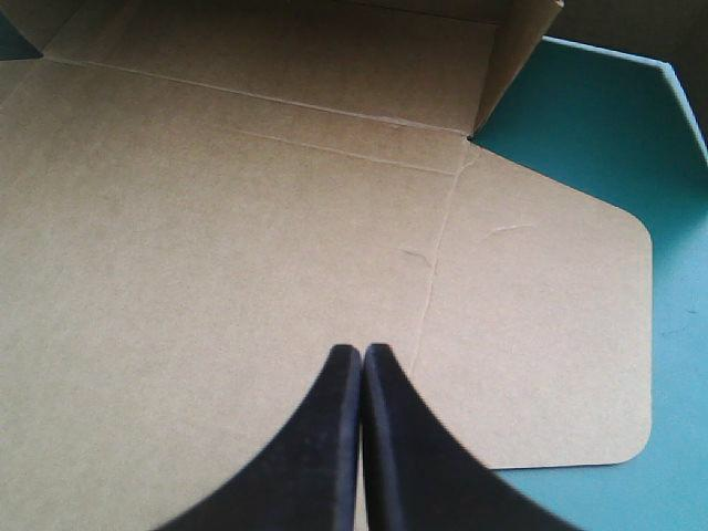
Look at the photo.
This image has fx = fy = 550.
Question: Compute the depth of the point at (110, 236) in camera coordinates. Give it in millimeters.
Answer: Approximately 276 millimeters

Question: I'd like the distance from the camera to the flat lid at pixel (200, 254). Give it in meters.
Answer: Approximately 0.270 meters

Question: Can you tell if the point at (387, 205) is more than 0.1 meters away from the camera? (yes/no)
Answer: Yes

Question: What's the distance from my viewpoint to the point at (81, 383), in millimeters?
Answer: Approximately 239 millimeters

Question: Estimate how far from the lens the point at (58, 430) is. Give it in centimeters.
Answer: Approximately 22.9 centimeters

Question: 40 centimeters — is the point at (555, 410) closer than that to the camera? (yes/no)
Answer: Yes

